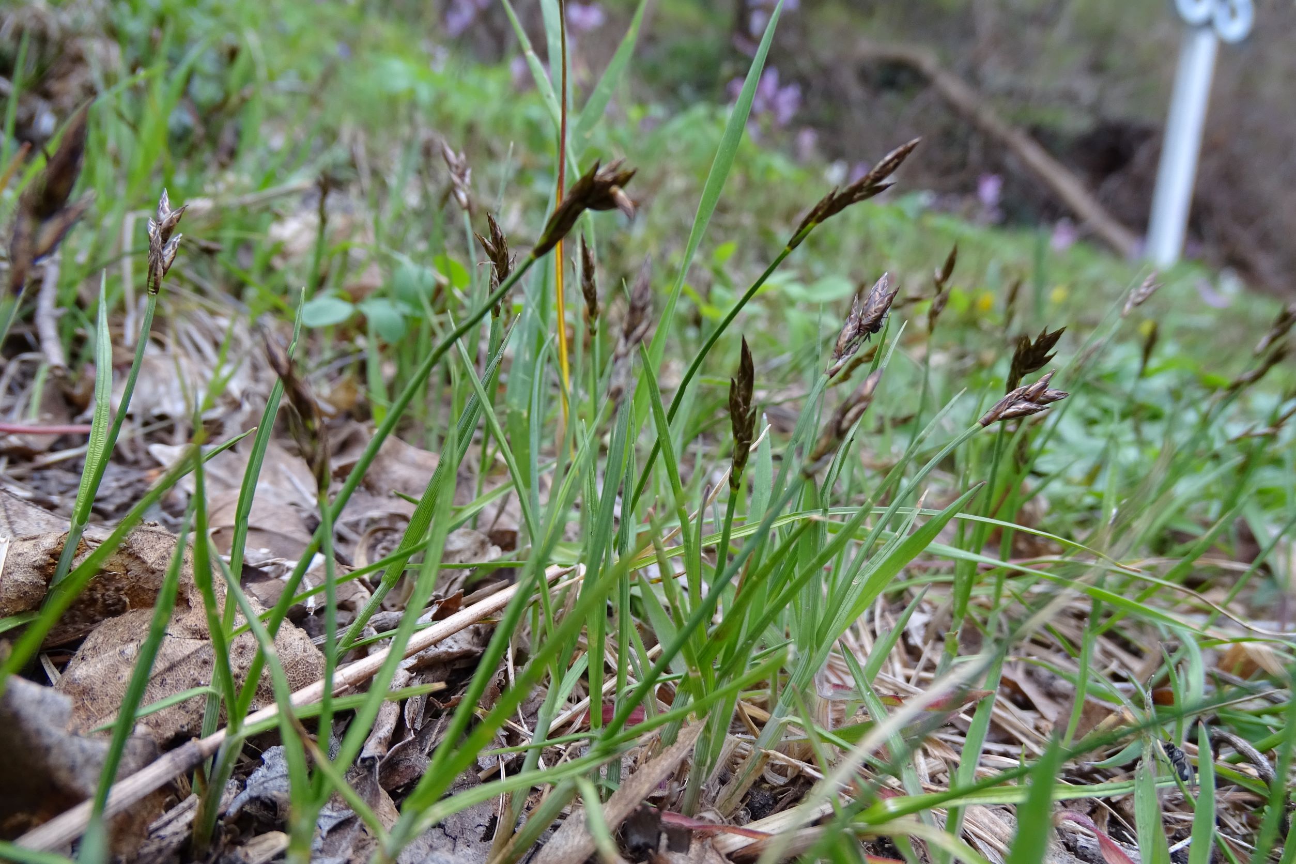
Using depth, how far is the brown flower spike at (302, 415) from the dry brown leaf at (174, 667) in centimetres? Return JSON.
Answer: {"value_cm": 7.1}
How wide is the brown flower spike at (302, 415), so I know how far to open the claw in centimetres? Return JSON.
Answer: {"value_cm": 0.4}
Tell me the distance from the viewpoint to the brown flower spike at (302, 415). (in centimetres) Return JSON.
Answer: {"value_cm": 10.8}
So how far away from us is the dry brown leaf at (174, 667) in this picture in centimetres? Return JSON.
Answer: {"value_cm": 15.1}
